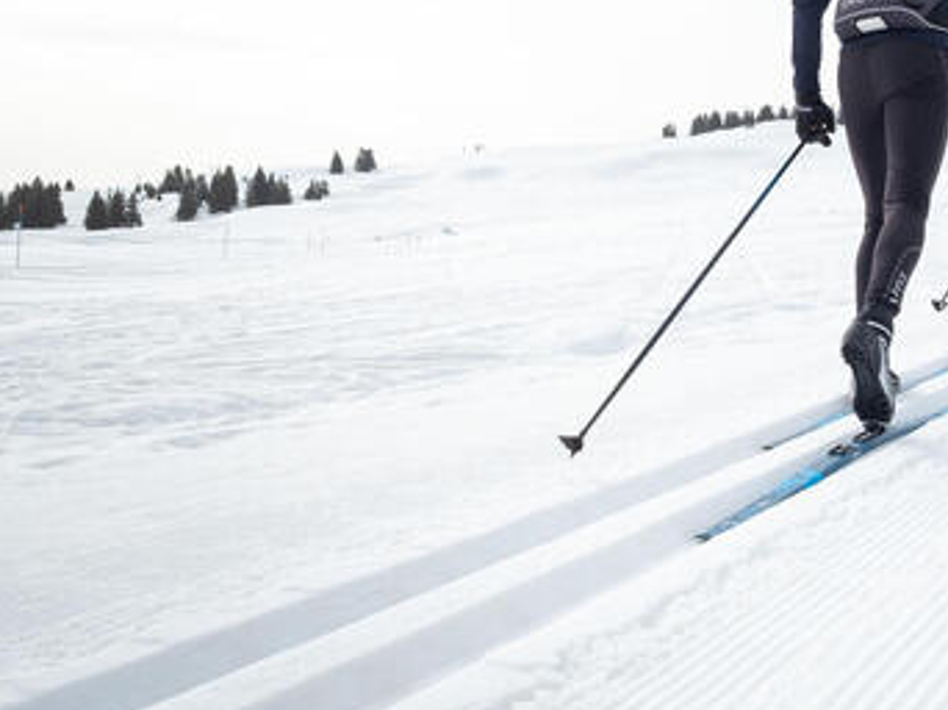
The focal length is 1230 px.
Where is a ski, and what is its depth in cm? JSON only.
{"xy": [844, 459], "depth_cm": 290.0}
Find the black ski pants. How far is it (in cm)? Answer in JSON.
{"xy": [893, 153], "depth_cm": 336.4}
